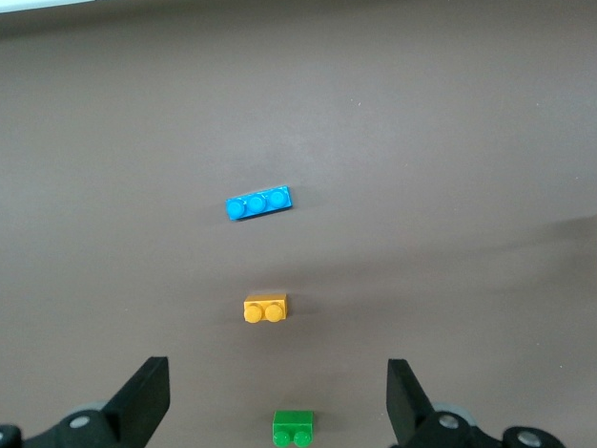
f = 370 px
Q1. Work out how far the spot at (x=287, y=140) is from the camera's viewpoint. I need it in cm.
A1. 57.8 centimetres.

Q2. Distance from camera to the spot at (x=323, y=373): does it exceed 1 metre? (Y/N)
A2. N.

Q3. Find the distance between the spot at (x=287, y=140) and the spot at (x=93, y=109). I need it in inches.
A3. 12.2 inches.

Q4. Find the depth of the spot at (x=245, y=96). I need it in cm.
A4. 57.4 centimetres.

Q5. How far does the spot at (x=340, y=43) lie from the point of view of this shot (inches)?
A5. 22.1 inches.

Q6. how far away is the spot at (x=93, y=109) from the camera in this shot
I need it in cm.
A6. 58.4 centimetres.

